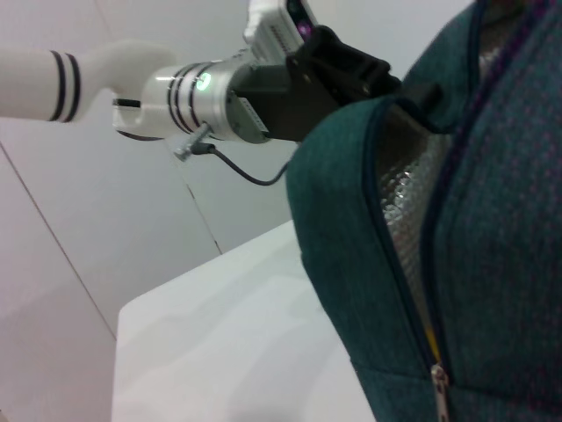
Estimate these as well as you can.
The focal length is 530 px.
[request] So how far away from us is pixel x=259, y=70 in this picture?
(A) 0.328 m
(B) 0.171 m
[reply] (A) 0.328 m
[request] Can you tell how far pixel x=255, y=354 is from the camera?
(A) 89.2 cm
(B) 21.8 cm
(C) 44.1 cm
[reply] (C) 44.1 cm
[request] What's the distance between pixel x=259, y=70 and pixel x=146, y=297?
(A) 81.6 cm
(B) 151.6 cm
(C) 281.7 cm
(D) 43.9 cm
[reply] (D) 43.9 cm
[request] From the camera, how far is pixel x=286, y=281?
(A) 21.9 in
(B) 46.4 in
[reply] (A) 21.9 in
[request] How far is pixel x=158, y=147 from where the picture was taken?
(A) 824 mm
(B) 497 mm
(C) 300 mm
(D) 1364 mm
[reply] (D) 1364 mm
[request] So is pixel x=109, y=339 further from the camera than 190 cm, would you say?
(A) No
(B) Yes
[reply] (A) No
